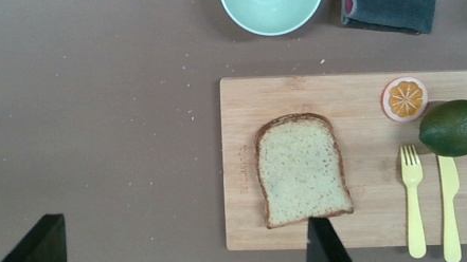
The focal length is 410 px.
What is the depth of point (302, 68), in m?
0.526
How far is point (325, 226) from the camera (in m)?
0.138
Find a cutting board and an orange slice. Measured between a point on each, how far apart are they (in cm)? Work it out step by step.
Cutting board: at (371, 138), depth ≈ 52.3 cm
Orange slice: at (403, 96), depth ≈ 51.0 cm
Offset in the image plane ≈ 6.6 cm
Depth offset = 52.3 - 51.0 = 1.3 cm
Straight-line distance = √(offset in the image plane² + depth offset²) = √(6.6² + 1.3²) = 6.7 cm
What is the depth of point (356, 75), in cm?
51.2
